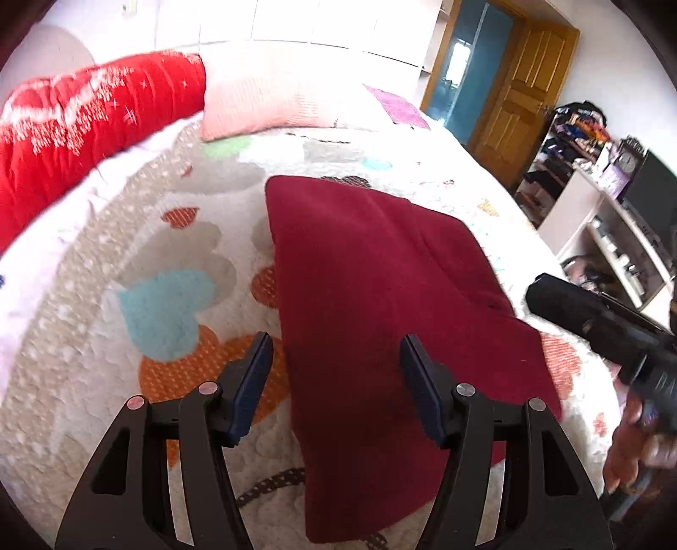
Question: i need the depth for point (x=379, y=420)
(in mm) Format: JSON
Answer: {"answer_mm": 108}

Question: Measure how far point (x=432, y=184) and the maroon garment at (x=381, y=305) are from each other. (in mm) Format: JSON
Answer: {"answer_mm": 322}

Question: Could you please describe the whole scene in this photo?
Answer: A dark red piece of fabric lies on a bed with a light, heart-patterned quilted cover, with black gripper fingers in the foreground. A bright red, white-patterned bundle and a pale pink pillow are also on the bed. In the background there are an open wooden door, a heap of clothes and a white desk with a dark screen, and a hand is visible at the right edge.

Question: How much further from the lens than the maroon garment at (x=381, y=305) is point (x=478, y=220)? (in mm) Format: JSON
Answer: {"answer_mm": 209}

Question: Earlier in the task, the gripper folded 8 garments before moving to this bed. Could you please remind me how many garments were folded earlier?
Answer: 8 garments

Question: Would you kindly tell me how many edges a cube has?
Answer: A cube has twelve edges.

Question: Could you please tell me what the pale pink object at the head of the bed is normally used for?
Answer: It is a pillow, normally used to support the head while resting or sleeping.

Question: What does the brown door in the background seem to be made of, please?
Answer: It seems to be made of wood.

